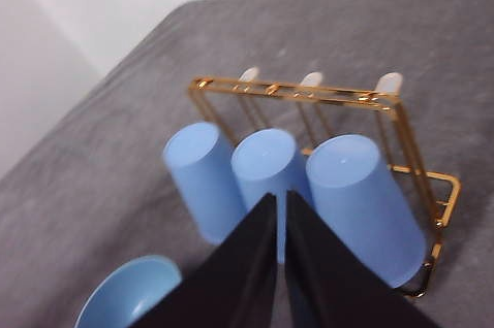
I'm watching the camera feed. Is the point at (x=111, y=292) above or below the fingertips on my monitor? below
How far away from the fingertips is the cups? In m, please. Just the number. 0.221
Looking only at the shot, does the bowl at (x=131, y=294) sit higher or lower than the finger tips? lower
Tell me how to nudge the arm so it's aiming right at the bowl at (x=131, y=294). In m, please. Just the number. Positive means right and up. -0.156, -0.303
